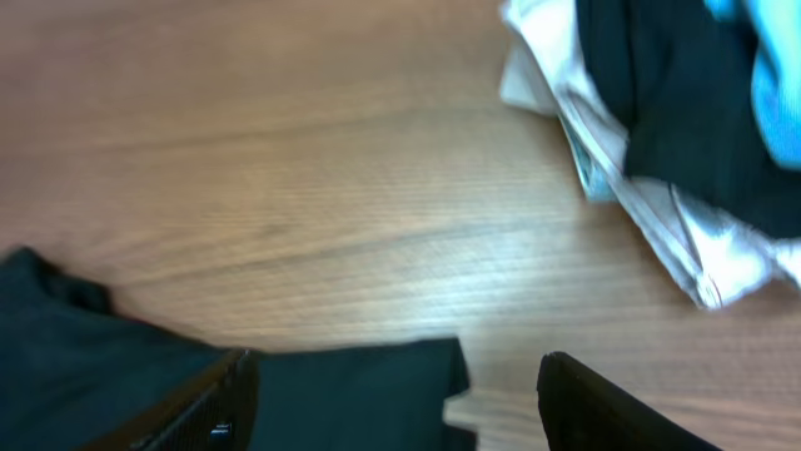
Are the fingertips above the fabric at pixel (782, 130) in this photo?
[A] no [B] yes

A

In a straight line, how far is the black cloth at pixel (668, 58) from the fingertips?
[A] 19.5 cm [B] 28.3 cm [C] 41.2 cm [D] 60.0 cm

A

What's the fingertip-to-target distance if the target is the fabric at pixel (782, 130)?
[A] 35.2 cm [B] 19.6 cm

B

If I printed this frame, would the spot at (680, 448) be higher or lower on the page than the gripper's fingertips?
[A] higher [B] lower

B

